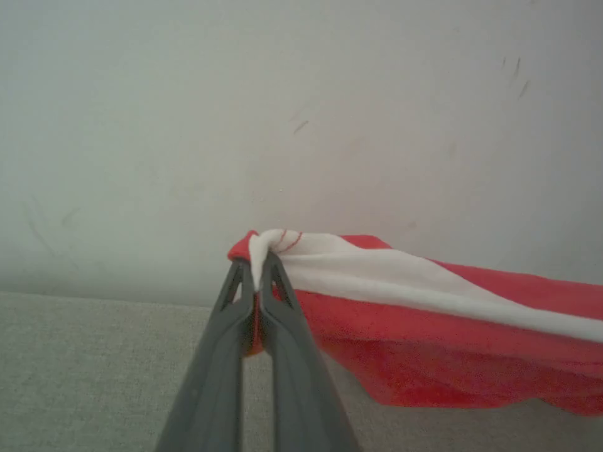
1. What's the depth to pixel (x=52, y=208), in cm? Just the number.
27.5
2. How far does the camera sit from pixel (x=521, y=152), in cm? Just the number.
30.7
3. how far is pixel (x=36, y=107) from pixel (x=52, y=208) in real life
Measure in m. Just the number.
0.101
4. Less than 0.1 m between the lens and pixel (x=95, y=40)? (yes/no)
No.
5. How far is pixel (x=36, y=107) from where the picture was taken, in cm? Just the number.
21.9
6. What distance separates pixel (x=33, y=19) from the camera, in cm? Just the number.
18.5
